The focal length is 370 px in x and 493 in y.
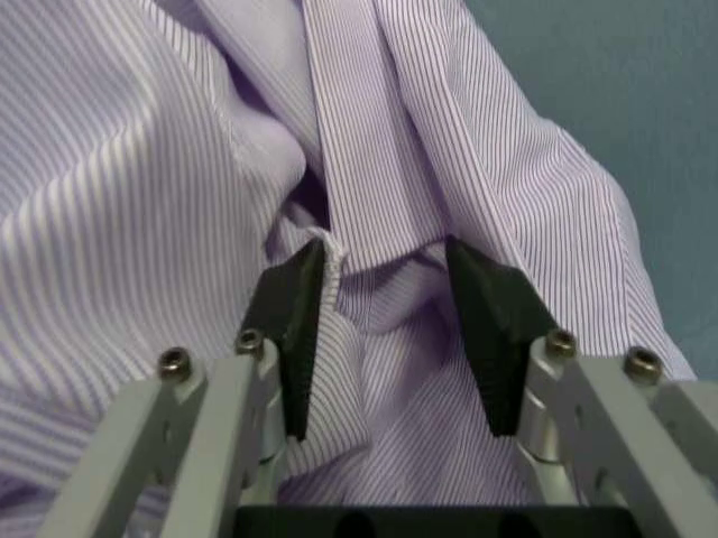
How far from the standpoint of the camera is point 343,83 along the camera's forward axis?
0.147 metres

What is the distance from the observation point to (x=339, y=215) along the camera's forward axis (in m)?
0.143

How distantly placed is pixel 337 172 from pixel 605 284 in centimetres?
11.1

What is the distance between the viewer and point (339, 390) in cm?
13.0

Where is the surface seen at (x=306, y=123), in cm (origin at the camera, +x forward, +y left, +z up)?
(14.5, 1.9, 4.4)

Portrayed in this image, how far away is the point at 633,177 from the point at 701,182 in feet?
0.169

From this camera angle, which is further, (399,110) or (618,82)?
(618,82)

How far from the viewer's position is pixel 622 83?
1.098 feet

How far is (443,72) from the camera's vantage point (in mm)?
136

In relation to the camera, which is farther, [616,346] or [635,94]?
[635,94]

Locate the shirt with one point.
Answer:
(381, 290)

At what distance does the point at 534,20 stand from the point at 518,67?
0.108ft

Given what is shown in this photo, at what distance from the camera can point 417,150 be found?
0.484ft

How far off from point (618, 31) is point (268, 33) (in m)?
0.336

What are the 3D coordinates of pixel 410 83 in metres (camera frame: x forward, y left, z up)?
(0.141, -0.021, 0.054)

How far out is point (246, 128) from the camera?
140 mm

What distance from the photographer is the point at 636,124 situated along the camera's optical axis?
1.116 ft
